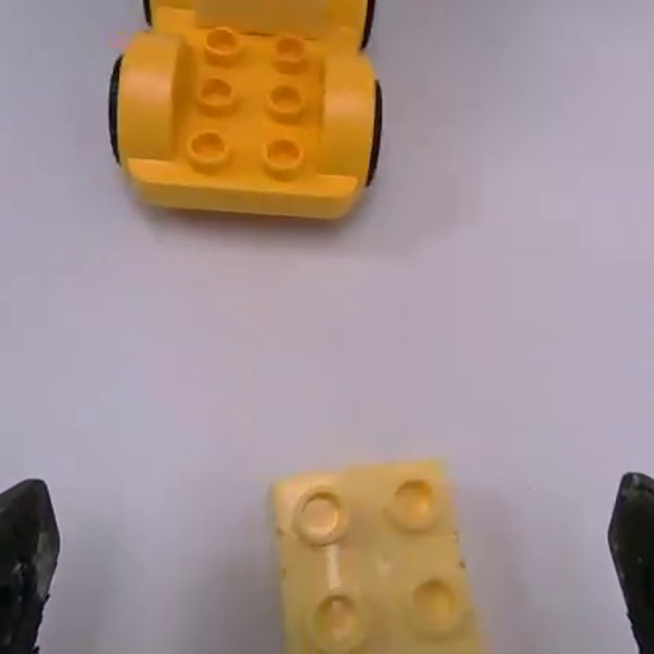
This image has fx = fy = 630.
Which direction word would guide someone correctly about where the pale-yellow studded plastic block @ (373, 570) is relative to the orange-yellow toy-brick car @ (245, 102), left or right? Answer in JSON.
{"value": "right"}
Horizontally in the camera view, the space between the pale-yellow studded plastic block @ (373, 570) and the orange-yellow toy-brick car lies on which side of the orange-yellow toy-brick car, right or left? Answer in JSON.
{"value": "right"}
